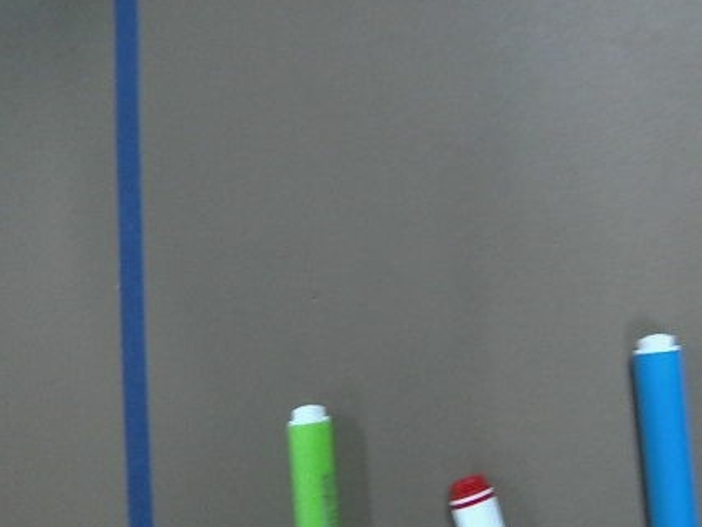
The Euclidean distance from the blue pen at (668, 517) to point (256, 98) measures 22.0 centimetres.
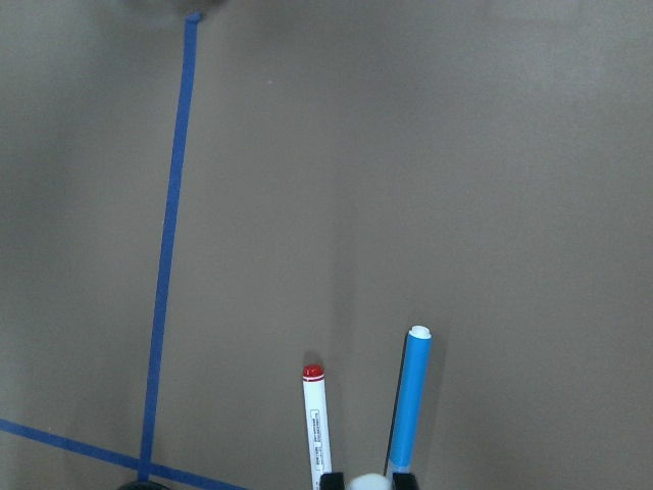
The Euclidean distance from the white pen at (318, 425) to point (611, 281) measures 21.7 centimetres.
